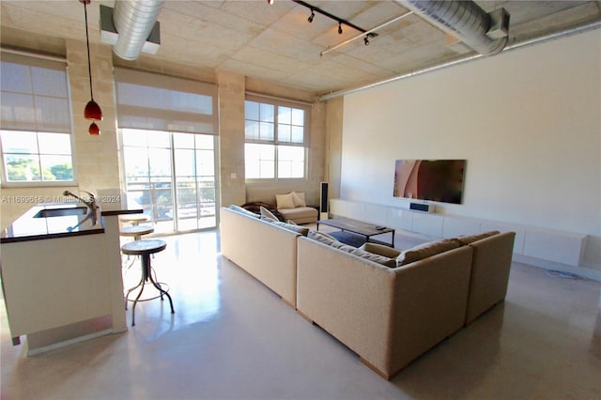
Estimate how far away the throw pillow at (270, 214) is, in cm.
362.1
